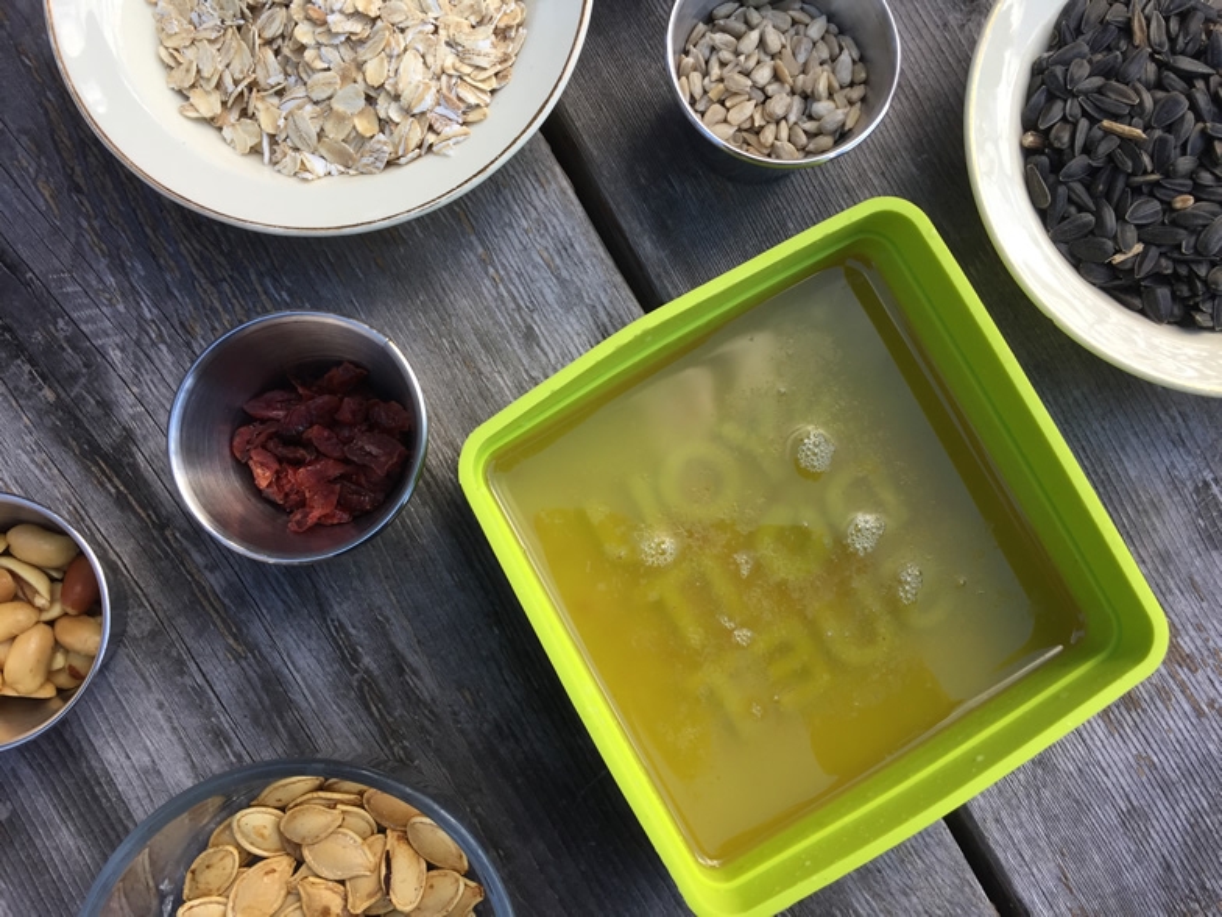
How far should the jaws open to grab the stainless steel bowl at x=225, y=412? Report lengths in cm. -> 6.6
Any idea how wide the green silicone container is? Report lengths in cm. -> 15.2
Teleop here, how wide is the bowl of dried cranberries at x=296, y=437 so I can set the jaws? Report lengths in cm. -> 6.8
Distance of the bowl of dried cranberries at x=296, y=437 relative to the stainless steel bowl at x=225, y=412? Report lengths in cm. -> 2.0
